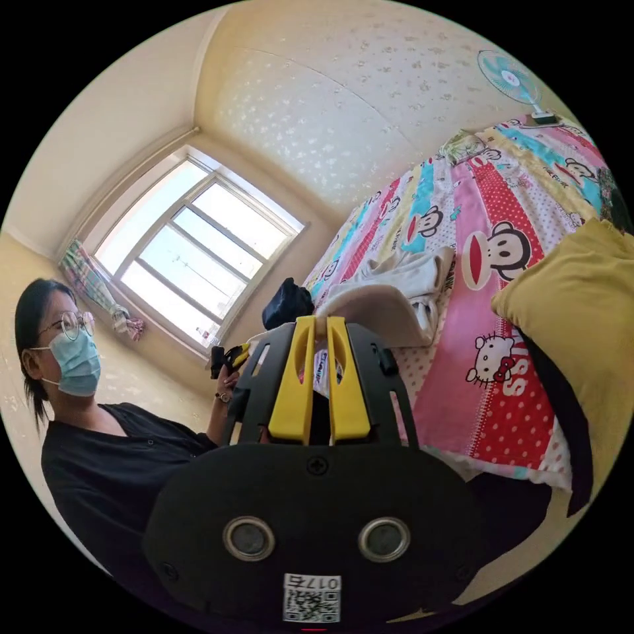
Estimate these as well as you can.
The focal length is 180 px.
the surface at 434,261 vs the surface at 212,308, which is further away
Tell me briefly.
the surface at 212,308
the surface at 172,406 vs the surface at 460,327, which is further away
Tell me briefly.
the surface at 172,406
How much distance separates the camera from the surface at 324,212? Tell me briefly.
Roughly 1.85 metres from the viewpoint.
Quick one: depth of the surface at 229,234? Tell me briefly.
About 1.67 metres.
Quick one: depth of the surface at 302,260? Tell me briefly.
1.80 metres.
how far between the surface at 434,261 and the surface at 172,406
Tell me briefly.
About 1.49 metres.
